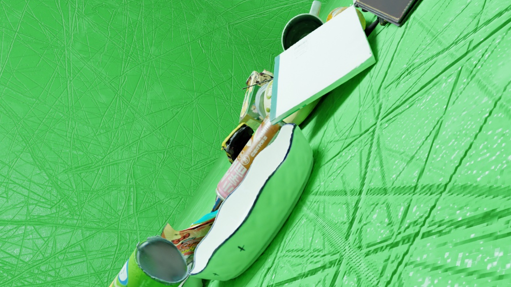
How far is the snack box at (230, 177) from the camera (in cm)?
85.8
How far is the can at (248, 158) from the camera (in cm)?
67.3
